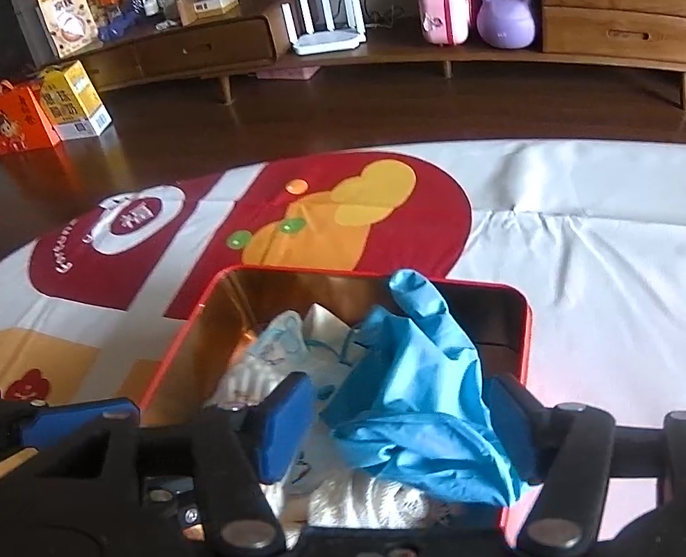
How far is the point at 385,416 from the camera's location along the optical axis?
0.637 ft

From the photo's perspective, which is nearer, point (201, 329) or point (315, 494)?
point (315, 494)

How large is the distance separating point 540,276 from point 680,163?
0.202m

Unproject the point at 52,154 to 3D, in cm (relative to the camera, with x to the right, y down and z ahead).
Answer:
(-127.5, -51.7, 195.2)

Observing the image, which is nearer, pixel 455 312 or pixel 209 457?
pixel 209 457

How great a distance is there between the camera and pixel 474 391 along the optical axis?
205 millimetres

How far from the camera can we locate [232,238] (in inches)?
17.14

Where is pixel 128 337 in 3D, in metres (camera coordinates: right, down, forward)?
(-0.169, 0.046, 0.380)

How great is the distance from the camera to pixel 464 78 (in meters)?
1.586

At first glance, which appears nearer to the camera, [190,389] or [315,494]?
[315,494]

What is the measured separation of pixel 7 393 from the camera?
1.195ft

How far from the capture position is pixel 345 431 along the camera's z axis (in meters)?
0.202

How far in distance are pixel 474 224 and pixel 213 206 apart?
242mm

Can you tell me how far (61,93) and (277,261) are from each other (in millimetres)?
1930

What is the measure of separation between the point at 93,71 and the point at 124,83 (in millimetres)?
167

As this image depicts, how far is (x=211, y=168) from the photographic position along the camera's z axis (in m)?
1.519

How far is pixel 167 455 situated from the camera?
8.7 cm
